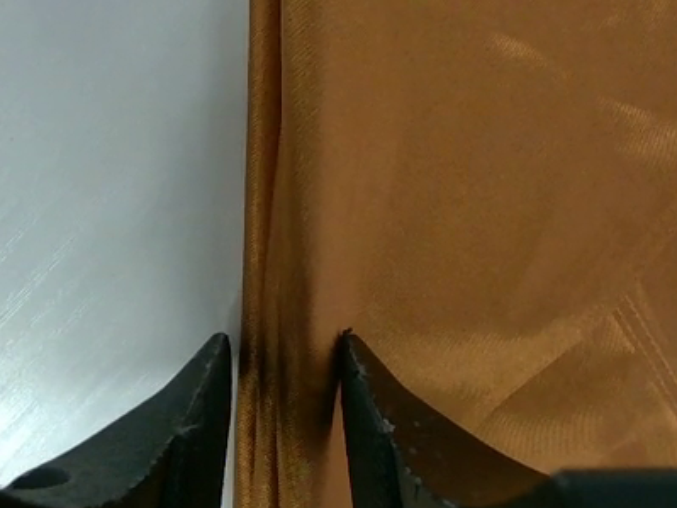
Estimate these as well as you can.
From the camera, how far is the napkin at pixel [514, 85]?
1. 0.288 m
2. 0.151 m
2.

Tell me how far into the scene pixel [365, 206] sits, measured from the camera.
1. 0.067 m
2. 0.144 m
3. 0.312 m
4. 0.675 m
2.

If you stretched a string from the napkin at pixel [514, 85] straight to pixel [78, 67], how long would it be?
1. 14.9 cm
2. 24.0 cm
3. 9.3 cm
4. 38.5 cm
3.

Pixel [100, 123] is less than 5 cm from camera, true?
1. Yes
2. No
2.

